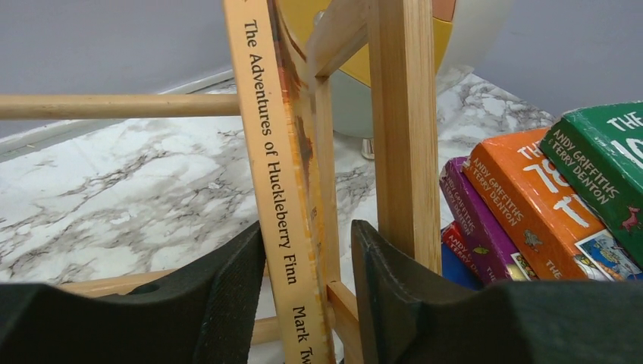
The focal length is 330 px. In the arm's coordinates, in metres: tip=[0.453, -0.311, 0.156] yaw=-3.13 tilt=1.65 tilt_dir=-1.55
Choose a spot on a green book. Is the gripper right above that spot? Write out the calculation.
Green book: pixel (592, 143)
Where the gripper would land: (286, 337)
Offset right in the image ≈ 0.114 m
Offset up in the image ≈ 0.017 m
Image right, in the arm's axes = (cos(yaw), sin(yaw)) = (cos(-3.13), sin(-3.13)) = (-1.000, -0.012)
Image up, in the arm's axes = (-sin(yaw), cos(yaw)) = (0.012, -1.000)
Move = offset right × image right + offset up × image up = 0.114 × (-1.000, -0.012) + 0.017 × (0.012, -1.000) = (-0.114, -0.018) m
Target = tip + move = (0.453, -0.311) + (-0.114, -0.018) = (0.339, -0.329) m
Length of the move = √((-0.114)² + (-0.018)²) = 0.115 m
Lined up (within 0.02 m)? 0.115 ≥ 0.02, so no
